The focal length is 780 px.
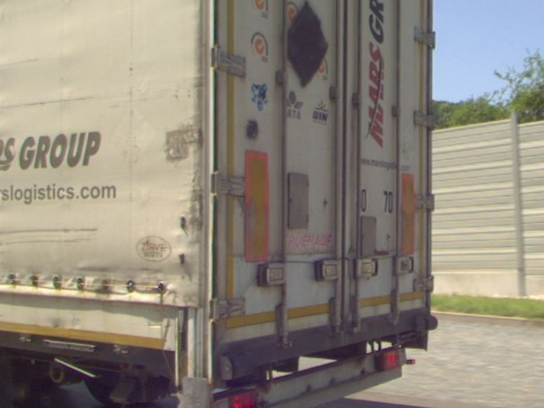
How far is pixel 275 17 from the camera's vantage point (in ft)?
12.4

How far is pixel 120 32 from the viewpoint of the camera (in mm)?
4293

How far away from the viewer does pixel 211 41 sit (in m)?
3.91

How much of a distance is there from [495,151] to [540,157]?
3.95 feet

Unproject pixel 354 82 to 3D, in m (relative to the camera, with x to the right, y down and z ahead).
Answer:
(0.46, -0.63, 4.25)

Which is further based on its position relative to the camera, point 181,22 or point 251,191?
point 181,22

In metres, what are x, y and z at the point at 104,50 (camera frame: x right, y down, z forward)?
(-0.89, -0.79, 4.33)

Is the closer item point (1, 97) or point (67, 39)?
point (67, 39)

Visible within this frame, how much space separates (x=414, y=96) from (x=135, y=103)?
172cm

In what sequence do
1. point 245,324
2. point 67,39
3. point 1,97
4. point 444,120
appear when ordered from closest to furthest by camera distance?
point 245,324 → point 67,39 → point 1,97 → point 444,120

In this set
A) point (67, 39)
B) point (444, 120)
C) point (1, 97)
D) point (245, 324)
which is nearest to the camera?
point (245, 324)

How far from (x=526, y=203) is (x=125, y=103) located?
15208 mm

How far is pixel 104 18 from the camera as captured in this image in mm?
4352

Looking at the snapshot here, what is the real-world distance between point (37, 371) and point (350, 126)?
8.53 feet

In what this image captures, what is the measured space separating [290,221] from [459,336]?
2.38 meters

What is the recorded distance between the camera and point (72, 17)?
4.50 m

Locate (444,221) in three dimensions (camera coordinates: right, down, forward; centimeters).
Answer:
(118, 11, 523)

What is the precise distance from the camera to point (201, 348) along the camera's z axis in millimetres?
3882

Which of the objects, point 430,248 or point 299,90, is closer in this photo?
point 299,90

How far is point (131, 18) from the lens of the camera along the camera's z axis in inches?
167

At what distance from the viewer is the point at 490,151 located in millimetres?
18574

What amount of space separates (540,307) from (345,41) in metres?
11.5

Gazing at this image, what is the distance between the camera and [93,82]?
438 centimetres
